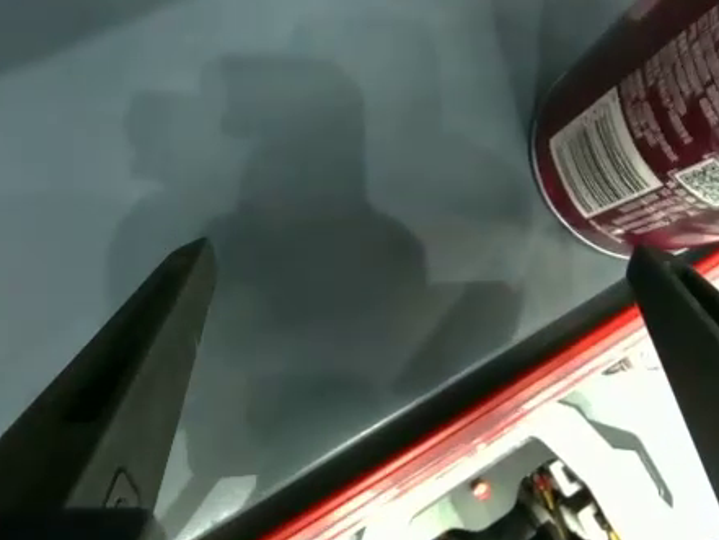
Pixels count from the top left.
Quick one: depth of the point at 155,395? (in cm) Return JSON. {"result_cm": 9.5}
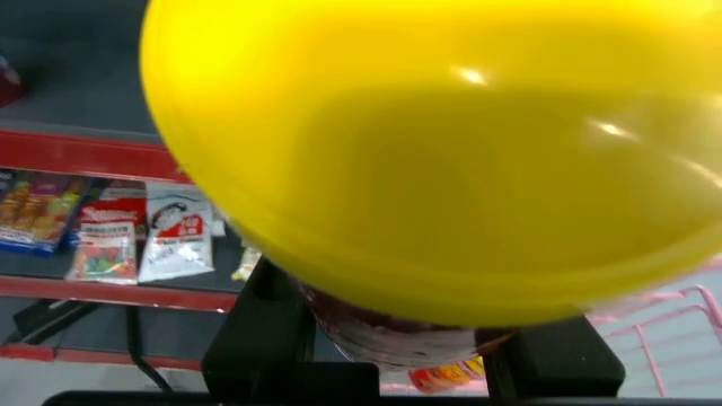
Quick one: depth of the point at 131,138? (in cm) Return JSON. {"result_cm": 35.9}
